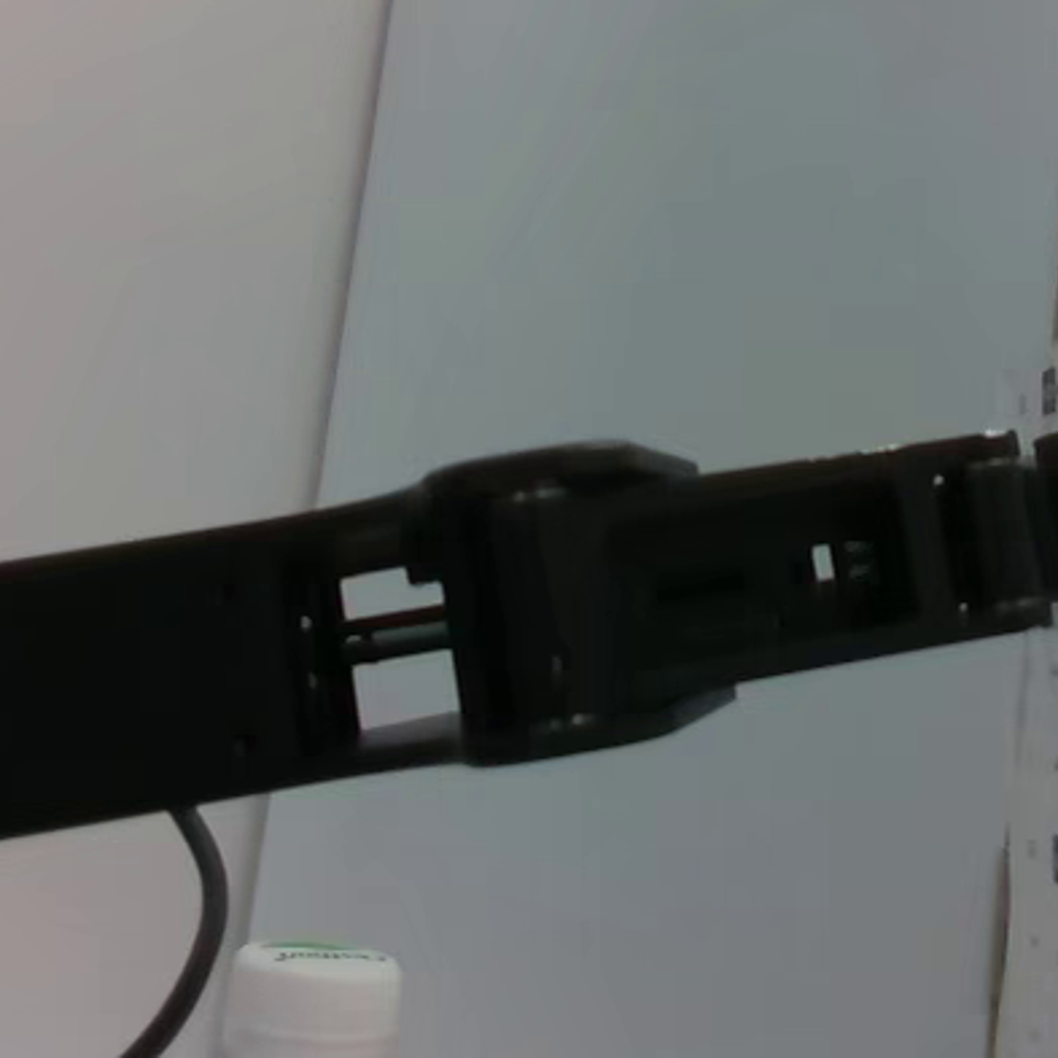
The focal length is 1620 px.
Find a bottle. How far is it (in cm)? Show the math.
Position in the image: (300, 997)
Edge pixels: (230, 1000), (397, 1000)
Apparent size = 397 - 230 = 167 px
True size ≈ 3.0 cm
Depth = focal length * true size / apparent size = 1620 * 3.0 / 167 = 29.1 cm
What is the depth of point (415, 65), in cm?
82.8
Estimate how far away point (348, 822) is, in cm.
73.1
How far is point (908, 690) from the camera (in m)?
0.546
